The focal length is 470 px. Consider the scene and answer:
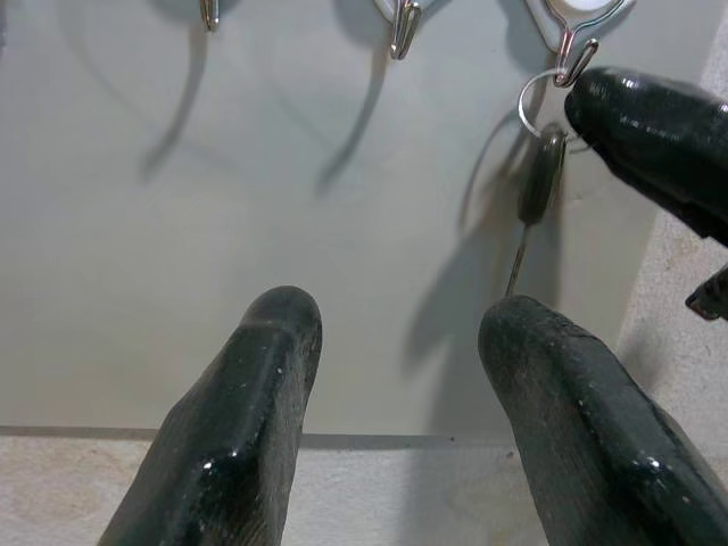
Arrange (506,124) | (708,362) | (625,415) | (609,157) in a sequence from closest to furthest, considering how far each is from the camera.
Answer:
(625,415) → (609,157) → (506,124) → (708,362)

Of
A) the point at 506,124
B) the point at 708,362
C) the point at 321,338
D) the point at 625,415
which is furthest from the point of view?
the point at 708,362

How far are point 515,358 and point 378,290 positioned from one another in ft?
0.32

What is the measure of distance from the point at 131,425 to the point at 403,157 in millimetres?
157

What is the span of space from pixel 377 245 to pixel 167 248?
0.08m

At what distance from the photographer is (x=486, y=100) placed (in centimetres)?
16.1

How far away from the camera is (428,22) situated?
0.15 m

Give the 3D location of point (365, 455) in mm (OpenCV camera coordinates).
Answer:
(-2, 84, 214)

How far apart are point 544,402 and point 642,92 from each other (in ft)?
0.30

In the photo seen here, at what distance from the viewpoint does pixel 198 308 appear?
17.6 cm

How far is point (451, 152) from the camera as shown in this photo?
16.6 centimetres

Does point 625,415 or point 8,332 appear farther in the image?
point 8,332

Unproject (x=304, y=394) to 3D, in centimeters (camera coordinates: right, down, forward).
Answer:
(-1.2, 2.3, 8.9)

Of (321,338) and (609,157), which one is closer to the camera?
(321,338)

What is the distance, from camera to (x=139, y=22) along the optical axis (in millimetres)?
143

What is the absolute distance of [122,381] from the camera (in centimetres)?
18.6

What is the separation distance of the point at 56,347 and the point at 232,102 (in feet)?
0.38

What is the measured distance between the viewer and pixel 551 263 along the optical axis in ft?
0.60

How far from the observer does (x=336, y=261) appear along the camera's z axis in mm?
175

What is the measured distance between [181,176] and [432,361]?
4.77 inches

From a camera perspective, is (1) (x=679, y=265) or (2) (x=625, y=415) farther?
(1) (x=679, y=265)

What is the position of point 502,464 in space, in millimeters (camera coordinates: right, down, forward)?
(65, 93, 227)

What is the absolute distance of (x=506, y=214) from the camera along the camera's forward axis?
0.17 metres
